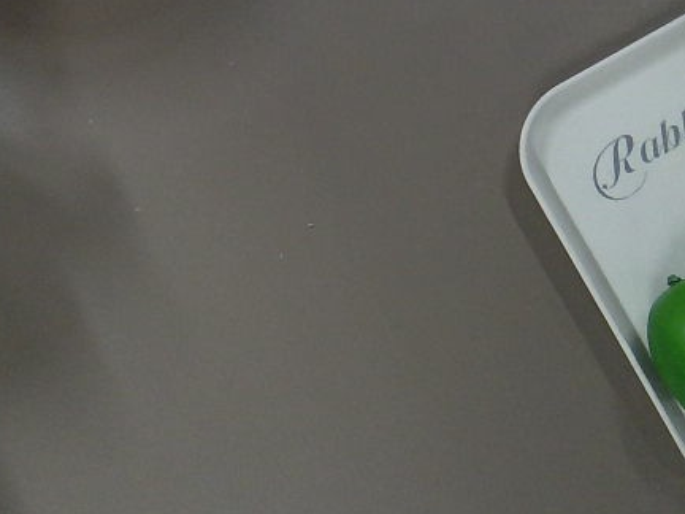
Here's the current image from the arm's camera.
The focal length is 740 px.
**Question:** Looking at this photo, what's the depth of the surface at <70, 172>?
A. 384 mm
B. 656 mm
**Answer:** A

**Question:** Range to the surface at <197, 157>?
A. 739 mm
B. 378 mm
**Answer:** B

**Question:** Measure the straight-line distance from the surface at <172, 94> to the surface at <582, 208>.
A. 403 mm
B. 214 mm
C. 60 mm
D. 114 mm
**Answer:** B

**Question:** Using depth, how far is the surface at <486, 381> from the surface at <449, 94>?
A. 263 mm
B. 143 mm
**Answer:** B

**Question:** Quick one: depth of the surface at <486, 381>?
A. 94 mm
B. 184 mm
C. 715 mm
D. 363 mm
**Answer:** D

